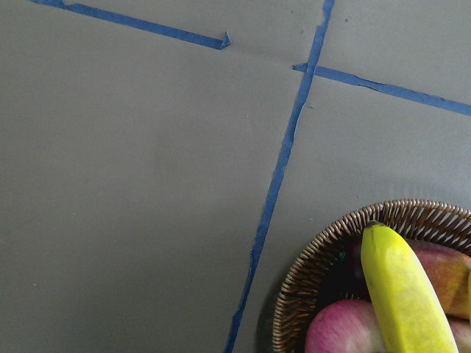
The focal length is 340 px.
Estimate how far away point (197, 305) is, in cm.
33.5
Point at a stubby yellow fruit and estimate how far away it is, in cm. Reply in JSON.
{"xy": [413, 321], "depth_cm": 22.3}
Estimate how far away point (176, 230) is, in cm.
34.1
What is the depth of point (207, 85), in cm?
34.7
